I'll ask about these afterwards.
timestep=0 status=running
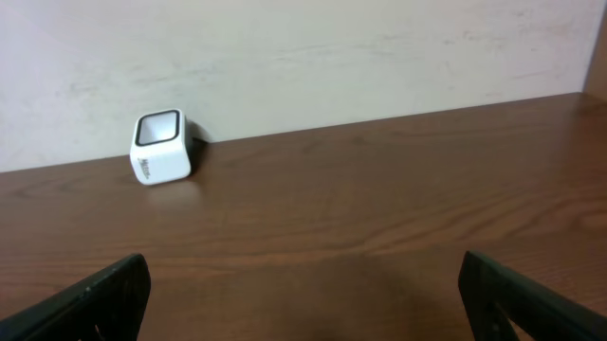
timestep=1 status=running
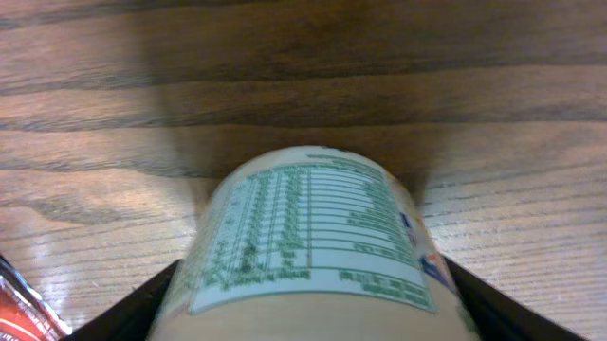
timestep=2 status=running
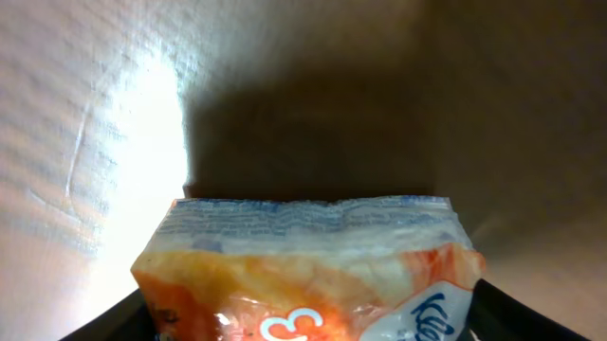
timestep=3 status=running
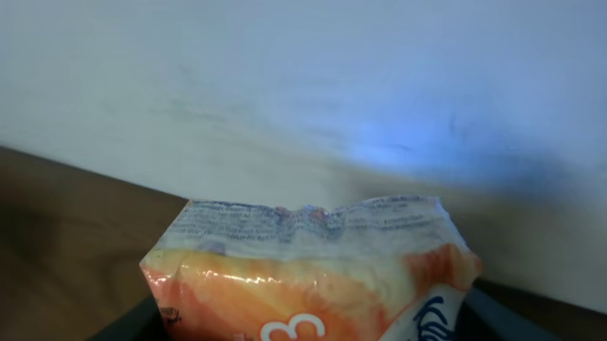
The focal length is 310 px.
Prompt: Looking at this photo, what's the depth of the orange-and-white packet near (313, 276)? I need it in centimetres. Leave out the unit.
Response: 6.1

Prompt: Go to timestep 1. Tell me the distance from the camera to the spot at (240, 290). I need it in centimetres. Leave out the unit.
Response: 5.3

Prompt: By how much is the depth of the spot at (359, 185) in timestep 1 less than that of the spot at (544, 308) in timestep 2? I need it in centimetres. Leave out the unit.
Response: 3.1

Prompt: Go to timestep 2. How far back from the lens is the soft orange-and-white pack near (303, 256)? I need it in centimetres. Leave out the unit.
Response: 6.3

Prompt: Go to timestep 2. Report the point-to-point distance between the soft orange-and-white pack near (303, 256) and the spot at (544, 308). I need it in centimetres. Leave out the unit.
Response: 9.9

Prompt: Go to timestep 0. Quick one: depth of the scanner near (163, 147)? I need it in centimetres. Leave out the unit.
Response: 47.2

